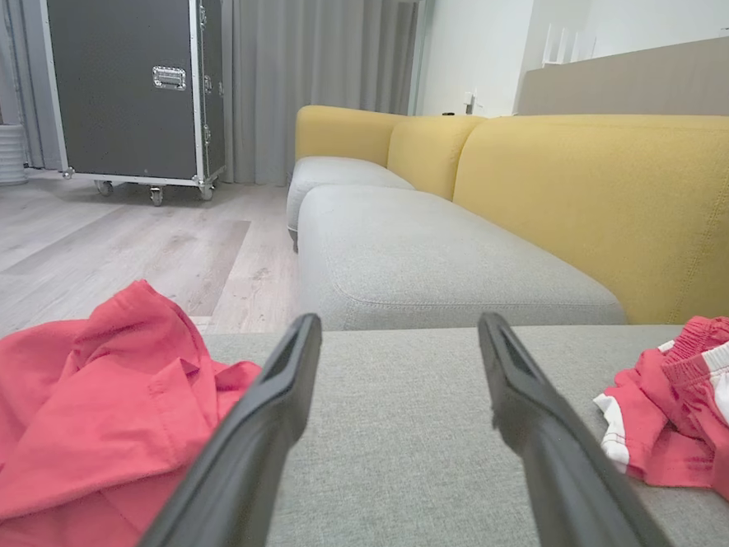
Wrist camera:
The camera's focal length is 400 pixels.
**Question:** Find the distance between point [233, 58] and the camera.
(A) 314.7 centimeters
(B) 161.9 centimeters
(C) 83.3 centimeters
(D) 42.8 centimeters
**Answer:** (A) 314.7 centimeters

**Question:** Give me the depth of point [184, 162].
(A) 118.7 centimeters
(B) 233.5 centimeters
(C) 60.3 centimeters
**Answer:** (B) 233.5 centimeters

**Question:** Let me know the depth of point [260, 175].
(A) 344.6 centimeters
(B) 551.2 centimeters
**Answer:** (A) 344.6 centimeters

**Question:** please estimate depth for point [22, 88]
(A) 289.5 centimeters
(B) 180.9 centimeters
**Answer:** (A) 289.5 centimeters

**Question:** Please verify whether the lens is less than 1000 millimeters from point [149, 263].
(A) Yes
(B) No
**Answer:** (B) No

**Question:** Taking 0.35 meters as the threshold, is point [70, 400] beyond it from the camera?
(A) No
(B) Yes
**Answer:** (A) No

